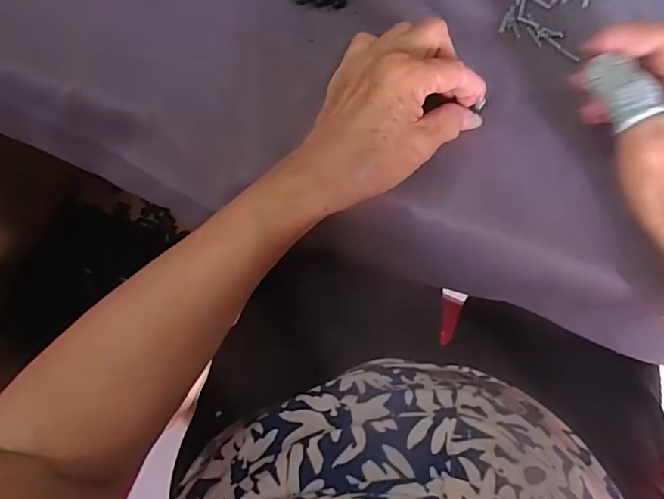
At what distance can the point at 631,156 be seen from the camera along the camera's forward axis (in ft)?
0.859

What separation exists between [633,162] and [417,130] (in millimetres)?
112

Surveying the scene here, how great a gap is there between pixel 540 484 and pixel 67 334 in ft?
0.916

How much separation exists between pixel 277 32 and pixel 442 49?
0.113m

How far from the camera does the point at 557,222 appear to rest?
1.071 ft

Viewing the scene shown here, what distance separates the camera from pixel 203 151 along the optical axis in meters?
0.328

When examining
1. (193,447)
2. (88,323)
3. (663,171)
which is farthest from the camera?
(193,447)

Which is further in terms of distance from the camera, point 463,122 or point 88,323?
point 463,122

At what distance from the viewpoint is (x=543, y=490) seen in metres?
0.306

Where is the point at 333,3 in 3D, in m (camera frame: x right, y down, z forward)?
(0.001, -0.170, 0.328)

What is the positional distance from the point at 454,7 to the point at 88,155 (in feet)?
0.921

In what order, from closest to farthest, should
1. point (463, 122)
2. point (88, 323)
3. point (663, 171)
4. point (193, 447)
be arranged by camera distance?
point (663, 171)
point (88, 323)
point (463, 122)
point (193, 447)

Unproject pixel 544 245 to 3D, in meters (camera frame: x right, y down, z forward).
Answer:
(0.136, -0.005, 0.328)

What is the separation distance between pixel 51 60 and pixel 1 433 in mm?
227

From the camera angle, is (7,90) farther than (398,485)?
Yes

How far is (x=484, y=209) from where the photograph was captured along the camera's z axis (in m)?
0.326

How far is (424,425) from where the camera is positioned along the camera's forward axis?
317 mm

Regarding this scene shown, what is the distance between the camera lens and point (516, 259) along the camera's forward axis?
33.9 cm

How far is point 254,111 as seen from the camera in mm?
322

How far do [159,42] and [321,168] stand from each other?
0.503 ft

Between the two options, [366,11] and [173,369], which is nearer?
[173,369]

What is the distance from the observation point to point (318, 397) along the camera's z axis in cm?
35.2

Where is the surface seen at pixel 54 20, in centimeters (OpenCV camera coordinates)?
(-18.6, -15.4, 31.7)
